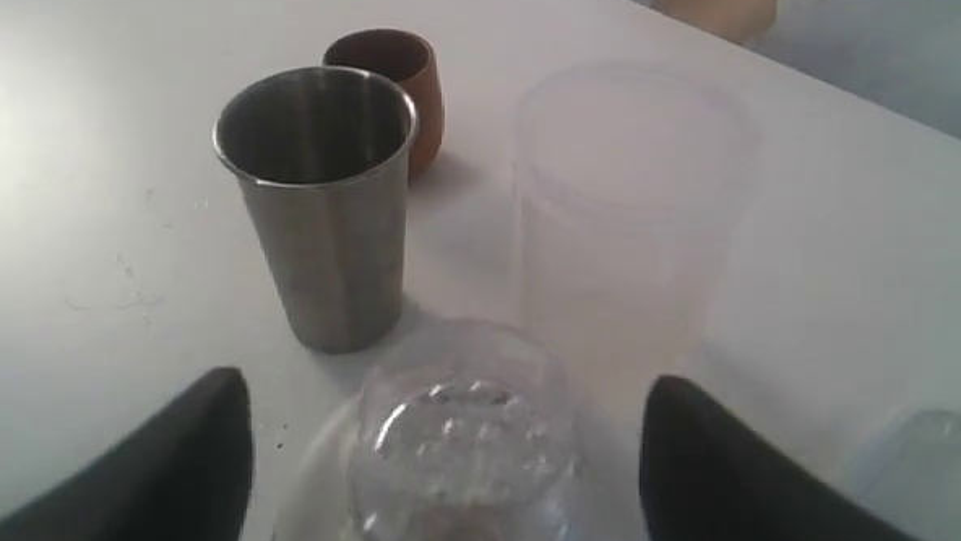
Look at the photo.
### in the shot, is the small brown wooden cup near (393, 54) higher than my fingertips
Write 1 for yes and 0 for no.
1.

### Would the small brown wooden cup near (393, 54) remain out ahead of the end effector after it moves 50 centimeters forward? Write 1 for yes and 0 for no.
0

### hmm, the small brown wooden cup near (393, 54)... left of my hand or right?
That's left.

